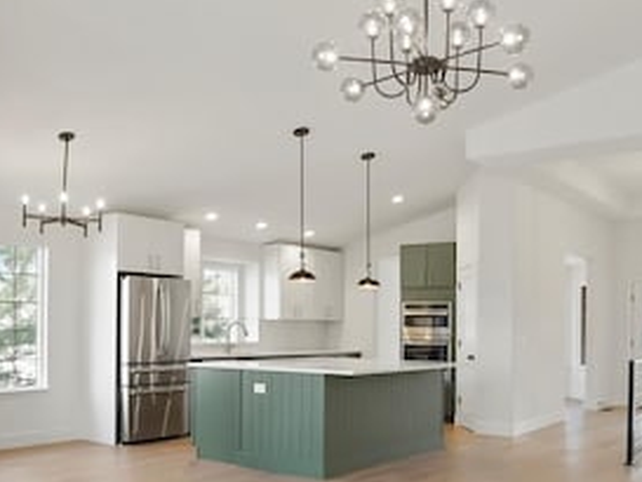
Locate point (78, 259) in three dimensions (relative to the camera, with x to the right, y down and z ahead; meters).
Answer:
(-2.70, 0.24, 8.01)

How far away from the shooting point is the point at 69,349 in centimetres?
780

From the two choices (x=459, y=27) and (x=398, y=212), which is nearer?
(x=459, y=27)

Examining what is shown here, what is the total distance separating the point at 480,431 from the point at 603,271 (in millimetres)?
4184

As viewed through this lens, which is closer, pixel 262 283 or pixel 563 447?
pixel 563 447

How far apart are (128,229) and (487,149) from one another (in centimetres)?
380

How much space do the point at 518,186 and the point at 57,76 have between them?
536cm

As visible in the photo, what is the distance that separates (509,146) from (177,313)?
391cm

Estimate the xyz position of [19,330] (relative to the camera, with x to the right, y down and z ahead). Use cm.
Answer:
(-318, 96, 749)

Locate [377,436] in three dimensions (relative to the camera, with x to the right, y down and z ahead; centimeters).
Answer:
(51, 176, 627)

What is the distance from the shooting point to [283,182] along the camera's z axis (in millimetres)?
7897

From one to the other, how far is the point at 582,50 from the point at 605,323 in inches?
252

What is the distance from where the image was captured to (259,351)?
32.0ft

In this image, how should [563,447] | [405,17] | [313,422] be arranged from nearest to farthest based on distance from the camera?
[405,17], [313,422], [563,447]

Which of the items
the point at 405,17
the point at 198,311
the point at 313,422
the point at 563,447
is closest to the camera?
the point at 405,17

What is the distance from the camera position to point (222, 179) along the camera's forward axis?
7.51 m

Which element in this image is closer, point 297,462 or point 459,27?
point 459,27

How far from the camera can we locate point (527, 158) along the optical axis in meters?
6.96

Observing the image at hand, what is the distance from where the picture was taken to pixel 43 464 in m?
6.26

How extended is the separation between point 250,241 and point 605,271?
5.47 meters

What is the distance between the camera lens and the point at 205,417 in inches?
258

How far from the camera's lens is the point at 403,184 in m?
8.66

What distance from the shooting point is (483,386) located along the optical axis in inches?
319
